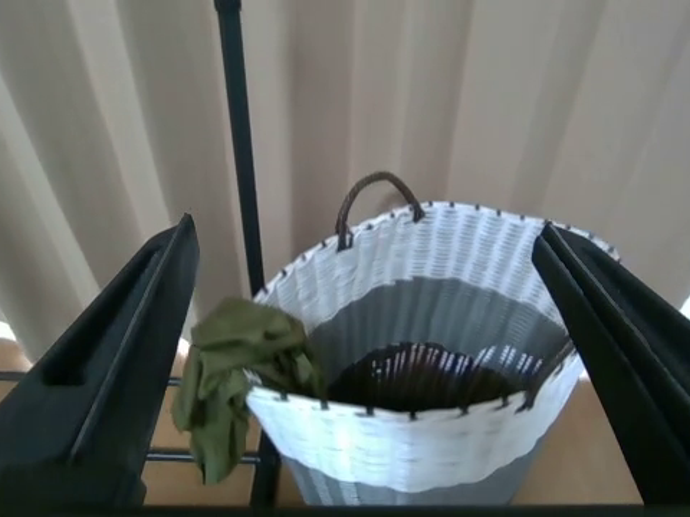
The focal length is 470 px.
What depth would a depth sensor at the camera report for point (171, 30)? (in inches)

about 24.9 inches

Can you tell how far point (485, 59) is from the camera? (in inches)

about 26.0 inches

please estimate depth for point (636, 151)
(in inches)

about 29.0 inches

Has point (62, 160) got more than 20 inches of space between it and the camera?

yep

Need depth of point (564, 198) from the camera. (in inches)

about 31.0 inches

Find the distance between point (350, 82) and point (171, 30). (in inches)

about 10.0 inches

